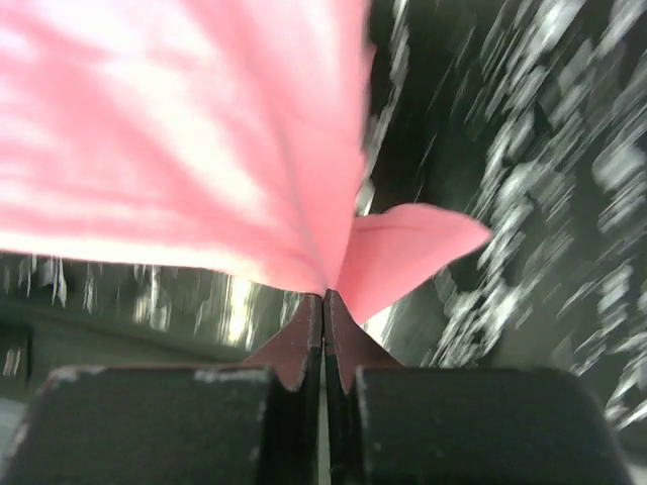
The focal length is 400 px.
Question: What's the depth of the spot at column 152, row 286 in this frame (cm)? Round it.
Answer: About 43 cm.

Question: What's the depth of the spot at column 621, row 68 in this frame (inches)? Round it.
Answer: About 12 in.

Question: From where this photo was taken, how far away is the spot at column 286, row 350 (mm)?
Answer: About 89 mm.

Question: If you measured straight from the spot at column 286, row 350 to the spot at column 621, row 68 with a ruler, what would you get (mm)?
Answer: About 367 mm.

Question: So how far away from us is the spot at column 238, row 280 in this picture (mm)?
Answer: About 407 mm.

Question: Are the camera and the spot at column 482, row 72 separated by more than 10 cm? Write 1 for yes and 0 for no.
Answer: 1

